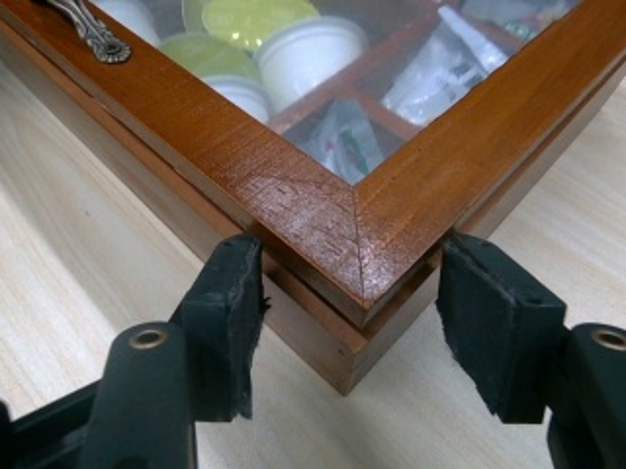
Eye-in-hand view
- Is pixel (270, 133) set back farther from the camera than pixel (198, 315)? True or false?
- true
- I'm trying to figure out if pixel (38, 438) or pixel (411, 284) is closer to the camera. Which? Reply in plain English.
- Looks like pixel (38, 438).
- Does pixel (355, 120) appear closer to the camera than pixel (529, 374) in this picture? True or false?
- false
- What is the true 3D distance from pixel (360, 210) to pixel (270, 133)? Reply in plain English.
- I get 2.9 cm.
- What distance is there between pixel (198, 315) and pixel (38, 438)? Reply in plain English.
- Estimated: 2.7 cm.
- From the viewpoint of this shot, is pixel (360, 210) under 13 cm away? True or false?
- true
